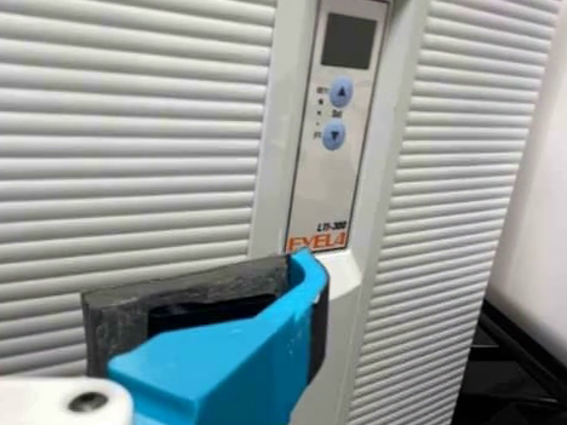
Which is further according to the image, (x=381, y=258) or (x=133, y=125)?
(x=381, y=258)

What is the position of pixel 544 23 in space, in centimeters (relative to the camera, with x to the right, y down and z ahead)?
(12.7, -9.2, 27.3)

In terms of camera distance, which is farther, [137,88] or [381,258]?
[381,258]

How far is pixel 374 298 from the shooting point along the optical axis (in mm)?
271

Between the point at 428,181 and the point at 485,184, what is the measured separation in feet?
0.144

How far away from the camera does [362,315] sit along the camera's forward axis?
0.874 ft

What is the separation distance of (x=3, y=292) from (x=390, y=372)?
0.660ft

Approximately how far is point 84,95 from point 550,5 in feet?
0.744

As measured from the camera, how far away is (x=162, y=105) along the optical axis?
0.592 ft

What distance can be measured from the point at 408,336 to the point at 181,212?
0.513 feet

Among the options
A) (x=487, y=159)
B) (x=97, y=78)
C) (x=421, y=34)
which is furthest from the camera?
(x=487, y=159)

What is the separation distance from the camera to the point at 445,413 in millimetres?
341

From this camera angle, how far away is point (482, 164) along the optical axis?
283 millimetres

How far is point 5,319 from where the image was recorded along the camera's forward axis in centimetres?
17.5

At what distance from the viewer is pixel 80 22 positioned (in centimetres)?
15.8

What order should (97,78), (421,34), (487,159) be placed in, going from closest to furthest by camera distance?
(97,78) < (421,34) < (487,159)

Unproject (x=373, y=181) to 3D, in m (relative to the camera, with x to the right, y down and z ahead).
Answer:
(0.040, -0.014, 0.243)

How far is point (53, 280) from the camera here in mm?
180

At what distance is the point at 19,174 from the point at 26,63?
0.033 meters

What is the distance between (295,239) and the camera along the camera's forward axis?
0.233m

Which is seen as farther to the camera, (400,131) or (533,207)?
(533,207)

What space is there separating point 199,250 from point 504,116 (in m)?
0.172

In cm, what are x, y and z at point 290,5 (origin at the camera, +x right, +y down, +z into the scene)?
(0.2, -7.3, 19.3)
